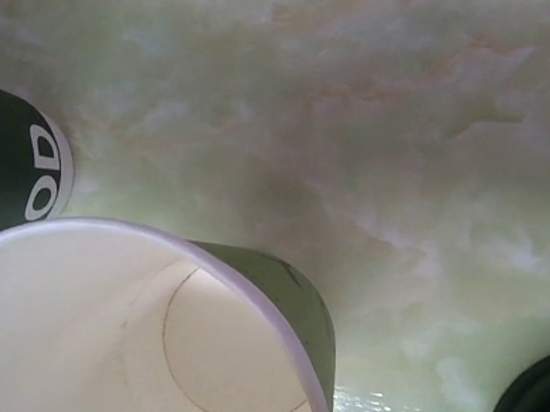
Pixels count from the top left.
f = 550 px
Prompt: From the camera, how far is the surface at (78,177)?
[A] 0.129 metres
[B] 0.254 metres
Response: B

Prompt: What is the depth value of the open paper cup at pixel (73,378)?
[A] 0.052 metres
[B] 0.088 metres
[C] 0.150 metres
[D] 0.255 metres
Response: C

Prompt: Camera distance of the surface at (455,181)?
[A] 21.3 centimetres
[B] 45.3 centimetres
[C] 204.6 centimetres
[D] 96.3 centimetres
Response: A

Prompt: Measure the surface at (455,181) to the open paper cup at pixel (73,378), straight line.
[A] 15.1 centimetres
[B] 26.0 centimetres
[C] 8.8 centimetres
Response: A

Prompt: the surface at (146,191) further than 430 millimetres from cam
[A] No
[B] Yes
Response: A

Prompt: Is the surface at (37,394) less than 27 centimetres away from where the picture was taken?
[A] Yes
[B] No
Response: A

